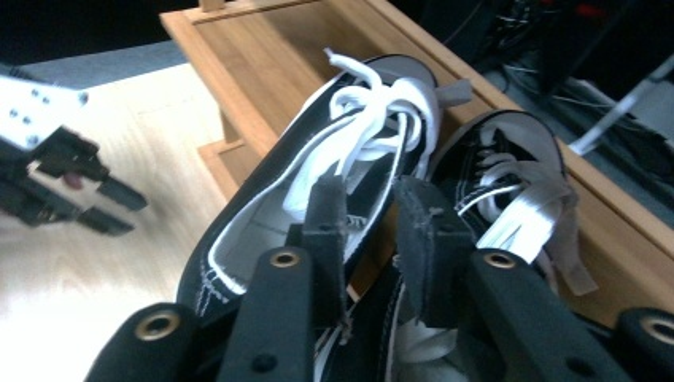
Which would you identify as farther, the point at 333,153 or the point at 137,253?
the point at 137,253

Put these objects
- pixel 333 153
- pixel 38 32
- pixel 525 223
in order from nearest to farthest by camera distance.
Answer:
1. pixel 525 223
2. pixel 333 153
3. pixel 38 32

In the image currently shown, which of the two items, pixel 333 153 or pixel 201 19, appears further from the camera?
pixel 201 19

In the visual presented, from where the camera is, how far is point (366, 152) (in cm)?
16.9

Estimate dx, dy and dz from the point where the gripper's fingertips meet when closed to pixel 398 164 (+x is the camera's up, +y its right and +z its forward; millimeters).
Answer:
(19, 20, 50)

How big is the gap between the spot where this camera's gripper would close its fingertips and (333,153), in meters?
0.057

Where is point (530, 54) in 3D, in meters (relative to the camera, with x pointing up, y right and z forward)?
(0.654, 0.934, 1.654)

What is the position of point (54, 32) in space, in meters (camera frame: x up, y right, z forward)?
(0.617, -1.101, 1.342)

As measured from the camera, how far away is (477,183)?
151 millimetres

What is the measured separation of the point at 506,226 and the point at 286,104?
19.3 cm

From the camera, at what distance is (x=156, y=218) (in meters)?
0.399

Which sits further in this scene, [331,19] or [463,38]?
[463,38]

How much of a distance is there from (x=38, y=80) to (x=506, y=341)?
32.1 centimetres

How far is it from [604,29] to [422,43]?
1311 millimetres

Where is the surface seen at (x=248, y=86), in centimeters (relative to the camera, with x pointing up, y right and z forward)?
(8.3, -7.0, 27.6)

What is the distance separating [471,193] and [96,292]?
37.2 cm

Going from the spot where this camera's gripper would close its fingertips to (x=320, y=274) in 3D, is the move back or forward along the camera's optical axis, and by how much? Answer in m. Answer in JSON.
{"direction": "back", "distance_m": 0.035}

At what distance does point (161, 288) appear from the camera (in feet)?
1.166

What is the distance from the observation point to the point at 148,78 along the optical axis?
20.75 inches

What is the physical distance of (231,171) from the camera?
0.445 meters

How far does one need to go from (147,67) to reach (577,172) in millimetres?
1660

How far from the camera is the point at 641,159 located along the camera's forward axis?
4.676 feet

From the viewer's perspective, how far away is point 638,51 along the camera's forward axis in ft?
4.354

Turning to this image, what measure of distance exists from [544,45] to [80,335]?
190.4 centimetres

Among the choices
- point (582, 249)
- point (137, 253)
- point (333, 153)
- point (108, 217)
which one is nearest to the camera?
point (333, 153)

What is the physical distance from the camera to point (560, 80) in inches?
54.44

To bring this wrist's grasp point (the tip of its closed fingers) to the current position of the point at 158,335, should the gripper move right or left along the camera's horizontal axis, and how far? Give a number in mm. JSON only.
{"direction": "left", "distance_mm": 37}
